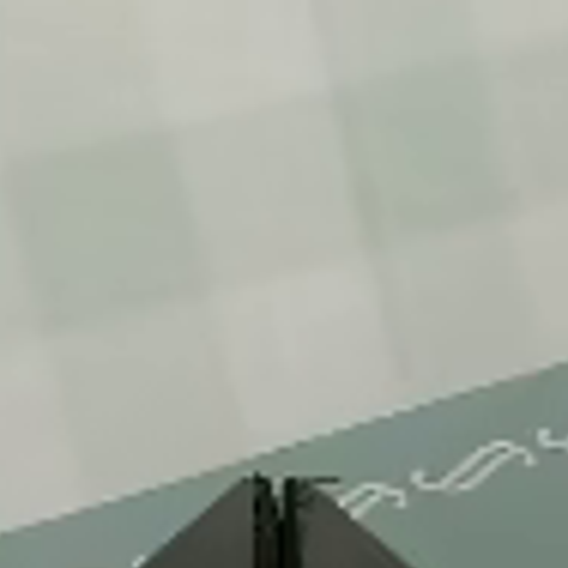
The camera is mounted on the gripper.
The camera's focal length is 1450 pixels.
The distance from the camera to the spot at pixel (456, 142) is 347 millimetres.
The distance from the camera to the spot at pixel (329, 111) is 337 millimetres.
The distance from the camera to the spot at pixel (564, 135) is 356 millimetres.
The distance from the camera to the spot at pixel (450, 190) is 347 millimetres.
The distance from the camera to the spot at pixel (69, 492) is 320 millimetres.
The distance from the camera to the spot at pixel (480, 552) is 352 millimetres.
